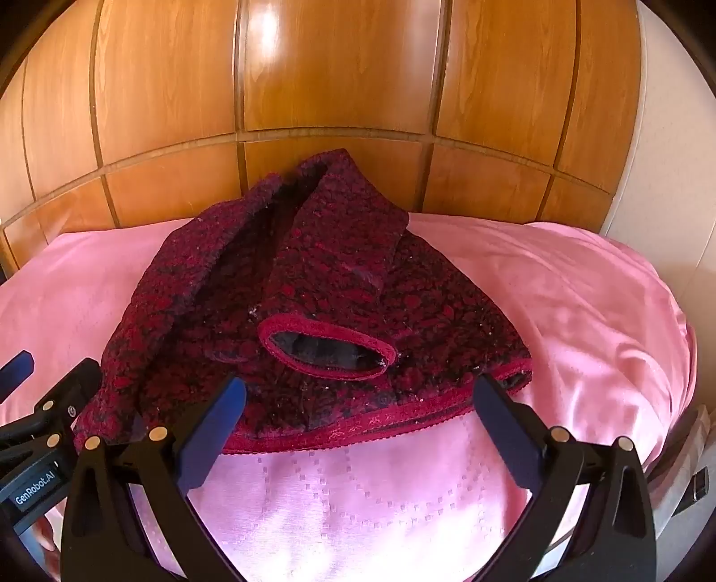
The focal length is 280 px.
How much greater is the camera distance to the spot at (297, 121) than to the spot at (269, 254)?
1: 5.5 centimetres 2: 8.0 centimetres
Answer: 2: 8.0 centimetres
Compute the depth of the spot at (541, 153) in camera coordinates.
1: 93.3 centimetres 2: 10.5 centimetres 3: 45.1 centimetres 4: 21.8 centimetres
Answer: 3: 45.1 centimetres
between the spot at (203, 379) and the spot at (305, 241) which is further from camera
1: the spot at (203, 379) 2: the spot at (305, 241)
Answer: 2: the spot at (305, 241)
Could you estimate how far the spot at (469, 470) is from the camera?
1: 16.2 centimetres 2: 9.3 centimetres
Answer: 1: 16.2 centimetres
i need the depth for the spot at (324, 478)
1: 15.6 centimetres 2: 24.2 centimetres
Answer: 1: 15.6 centimetres
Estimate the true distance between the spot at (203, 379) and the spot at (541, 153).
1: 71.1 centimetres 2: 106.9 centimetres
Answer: 1: 71.1 centimetres
